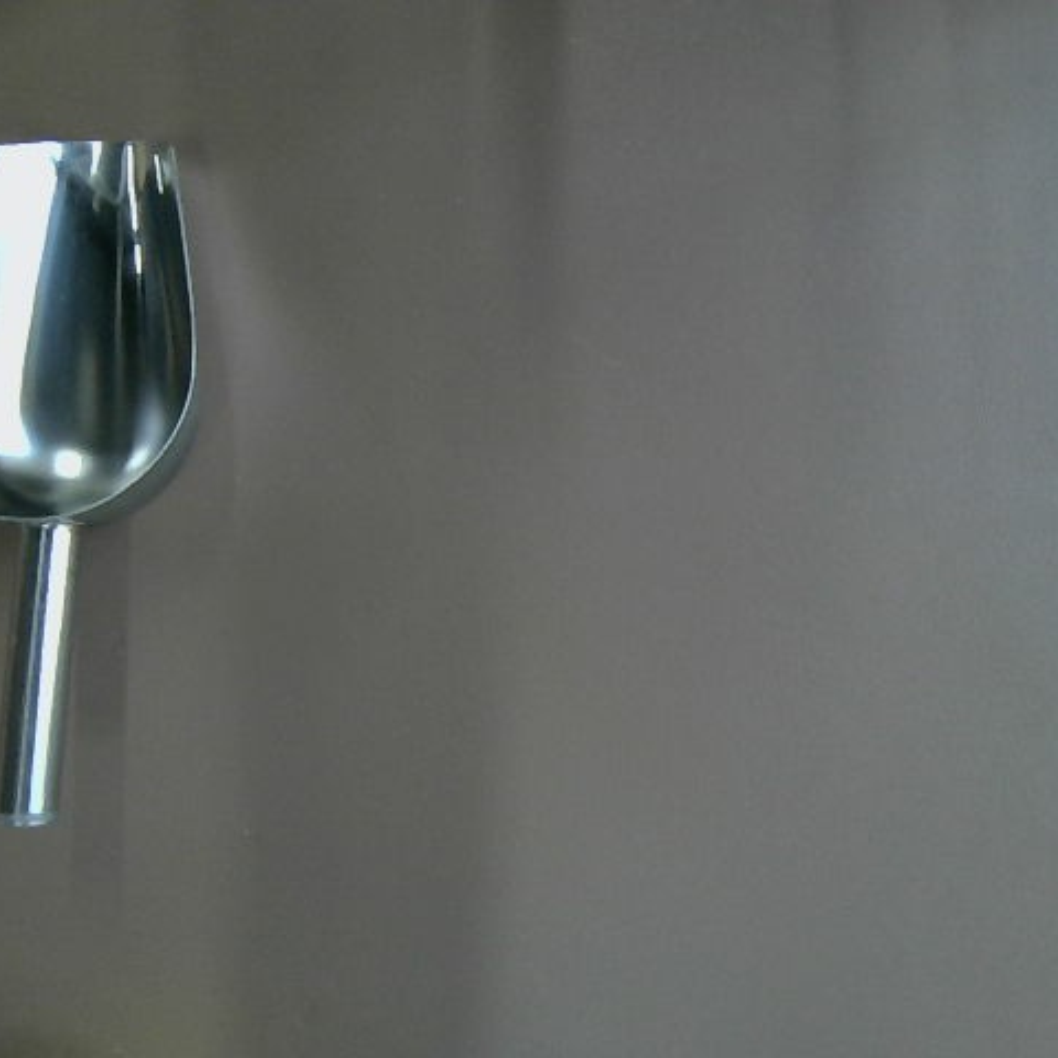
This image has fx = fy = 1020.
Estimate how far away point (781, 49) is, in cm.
36.3
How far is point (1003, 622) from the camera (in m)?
0.354
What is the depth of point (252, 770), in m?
0.363
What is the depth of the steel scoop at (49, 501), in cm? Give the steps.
Actual span ≈ 23.2 cm
Edge pixels: (49, 142), (49, 821)
Span in the image = 821 − 142 = 679 px
Depth = focal length × actual span / span in the image = 1020 × 23.2 / 679 = 34.9 cm
